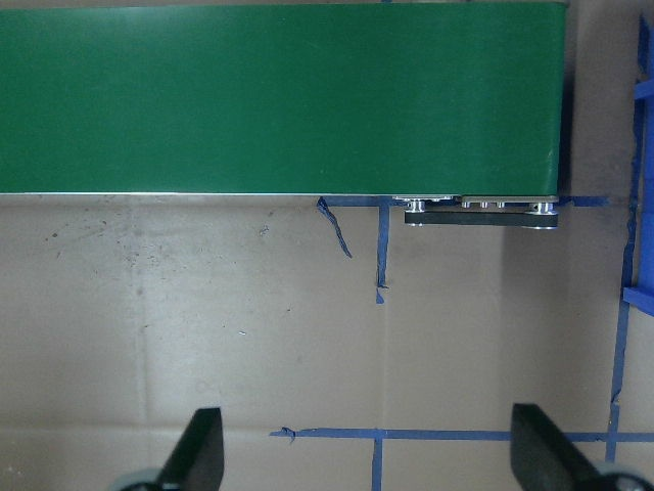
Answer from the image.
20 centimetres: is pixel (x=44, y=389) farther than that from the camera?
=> Yes
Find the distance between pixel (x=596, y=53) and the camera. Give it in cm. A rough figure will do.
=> 44 centimetres
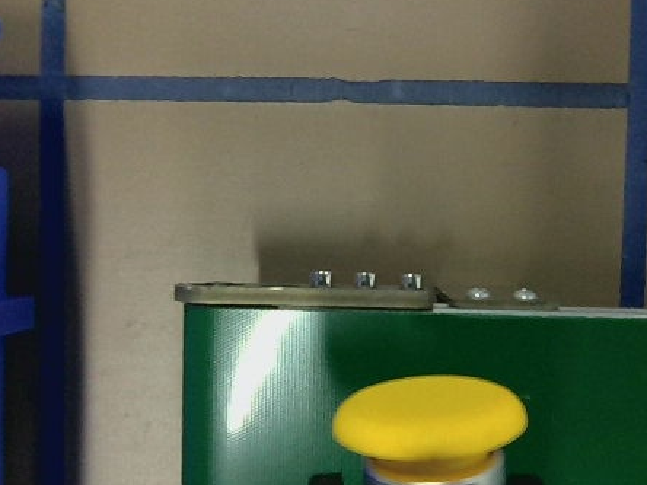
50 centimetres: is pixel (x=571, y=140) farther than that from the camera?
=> No
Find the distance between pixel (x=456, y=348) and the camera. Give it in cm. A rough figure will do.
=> 21 centimetres
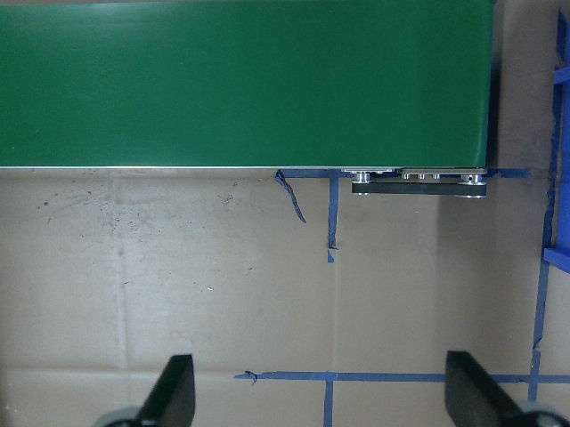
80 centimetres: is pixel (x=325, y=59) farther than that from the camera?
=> No
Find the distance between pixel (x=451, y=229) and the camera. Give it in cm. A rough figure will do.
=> 46 centimetres
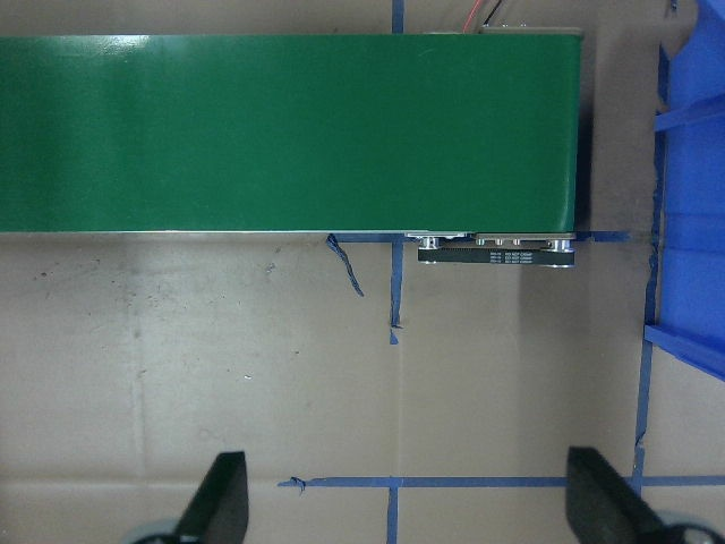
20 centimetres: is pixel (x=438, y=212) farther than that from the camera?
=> Yes
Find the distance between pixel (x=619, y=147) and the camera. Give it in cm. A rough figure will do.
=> 48 centimetres
